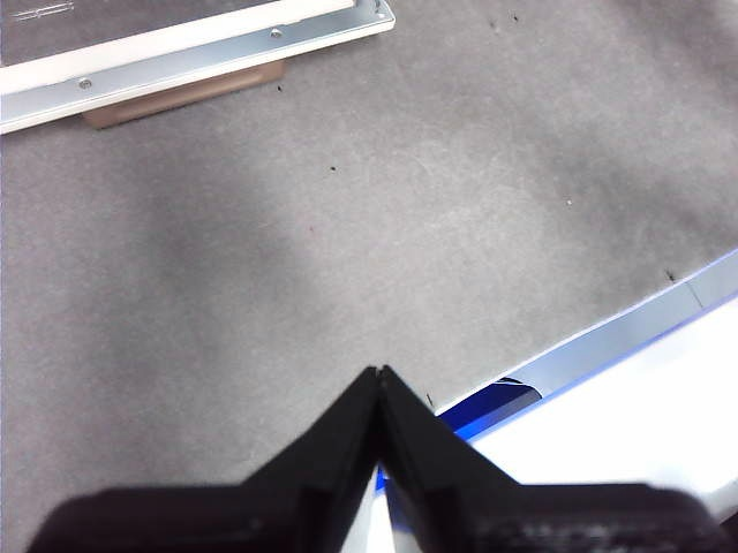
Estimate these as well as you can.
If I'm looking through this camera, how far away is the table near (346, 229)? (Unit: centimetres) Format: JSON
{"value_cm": 35.9}
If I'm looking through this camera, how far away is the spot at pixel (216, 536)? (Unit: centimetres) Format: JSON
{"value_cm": 5.2}
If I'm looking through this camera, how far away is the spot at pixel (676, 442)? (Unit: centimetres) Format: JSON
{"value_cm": 36.6}
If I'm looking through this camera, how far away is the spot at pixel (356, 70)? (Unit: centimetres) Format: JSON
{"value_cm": 39.4}
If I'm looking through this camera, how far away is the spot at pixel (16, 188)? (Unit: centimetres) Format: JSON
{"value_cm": 32.7}
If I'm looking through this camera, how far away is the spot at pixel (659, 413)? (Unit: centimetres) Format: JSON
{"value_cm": 37.0}
